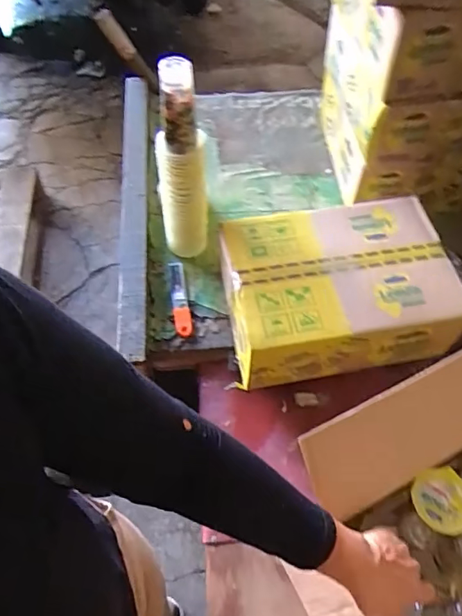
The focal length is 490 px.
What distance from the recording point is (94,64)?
2.49 m

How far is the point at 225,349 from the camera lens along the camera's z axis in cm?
81.4

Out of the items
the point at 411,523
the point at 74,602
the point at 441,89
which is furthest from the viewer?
the point at 441,89

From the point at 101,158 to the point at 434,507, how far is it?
6.139 ft

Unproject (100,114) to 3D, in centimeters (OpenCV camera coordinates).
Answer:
(-57.7, -85.4, 216.7)

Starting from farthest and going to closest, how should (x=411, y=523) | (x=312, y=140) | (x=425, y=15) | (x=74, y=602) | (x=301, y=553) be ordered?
1. (x=312, y=140)
2. (x=425, y=15)
3. (x=411, y=523)
4. (x=301, y=553)
5. (x=74, y=602)

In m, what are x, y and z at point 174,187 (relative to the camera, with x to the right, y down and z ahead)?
(-0.088, -0.188, 0.763)

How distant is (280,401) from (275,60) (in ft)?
7.19

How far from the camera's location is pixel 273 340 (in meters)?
0.67

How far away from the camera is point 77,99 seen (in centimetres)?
223.7

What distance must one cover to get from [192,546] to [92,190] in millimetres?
1320

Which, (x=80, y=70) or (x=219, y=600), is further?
(x=80, y=70)

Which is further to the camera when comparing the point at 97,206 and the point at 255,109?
the point at 97,206

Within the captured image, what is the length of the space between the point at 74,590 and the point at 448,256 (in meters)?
0.67

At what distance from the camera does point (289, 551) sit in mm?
462

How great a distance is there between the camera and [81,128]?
7.038 feet

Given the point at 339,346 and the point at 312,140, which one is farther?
the point at 312,140

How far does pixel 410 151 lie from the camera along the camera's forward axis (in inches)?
33.41

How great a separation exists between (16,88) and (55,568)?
2.33 meters

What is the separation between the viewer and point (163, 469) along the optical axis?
415 millimetres

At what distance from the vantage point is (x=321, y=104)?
110.1 cm

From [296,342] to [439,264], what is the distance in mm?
268

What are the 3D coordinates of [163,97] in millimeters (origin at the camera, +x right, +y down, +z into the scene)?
(-88, -278, 647)
